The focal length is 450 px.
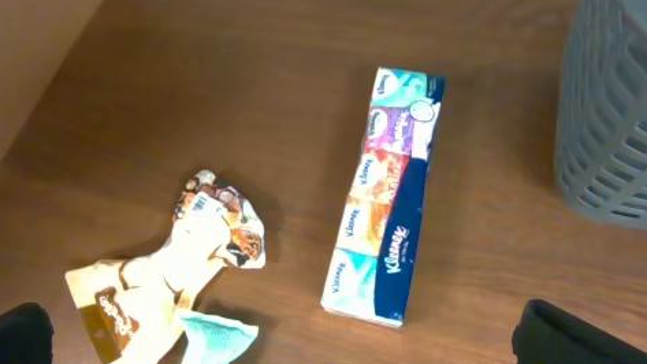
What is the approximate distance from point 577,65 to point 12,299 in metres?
0.642

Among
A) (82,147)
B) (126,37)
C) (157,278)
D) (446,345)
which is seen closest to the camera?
(446,345)

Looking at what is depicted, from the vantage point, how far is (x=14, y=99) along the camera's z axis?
602mm

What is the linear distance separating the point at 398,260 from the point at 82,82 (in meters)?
0.534

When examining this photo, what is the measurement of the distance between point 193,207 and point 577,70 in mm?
390

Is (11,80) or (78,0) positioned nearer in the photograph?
(11,80)

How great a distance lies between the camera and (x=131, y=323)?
1.449ft

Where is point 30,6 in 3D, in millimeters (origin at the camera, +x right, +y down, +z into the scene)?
(-413, -248, 596)

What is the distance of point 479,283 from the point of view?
442 millimetres

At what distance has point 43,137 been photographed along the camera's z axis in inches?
23.87

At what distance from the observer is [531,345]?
0.079 meters

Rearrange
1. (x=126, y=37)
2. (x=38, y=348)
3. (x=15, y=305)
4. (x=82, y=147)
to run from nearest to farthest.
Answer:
(x=38, y=348) < (x=15, y=305) < (x=82, y=147) < (x=126, y=37)

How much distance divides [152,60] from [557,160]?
1.785ft

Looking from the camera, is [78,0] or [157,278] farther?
[78,0]

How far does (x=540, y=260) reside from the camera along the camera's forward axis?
0.443m

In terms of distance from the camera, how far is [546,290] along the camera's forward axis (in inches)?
16.94

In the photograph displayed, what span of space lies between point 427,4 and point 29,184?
59.1 centimetres

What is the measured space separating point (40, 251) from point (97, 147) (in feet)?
0.492

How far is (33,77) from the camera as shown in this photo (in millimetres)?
623

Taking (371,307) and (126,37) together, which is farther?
(126,37)

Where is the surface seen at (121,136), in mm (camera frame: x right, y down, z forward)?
(-274, -62, 585)

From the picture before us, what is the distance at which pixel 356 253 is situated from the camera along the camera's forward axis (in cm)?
41.4

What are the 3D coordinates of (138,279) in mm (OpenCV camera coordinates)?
(-195, 103, 461)
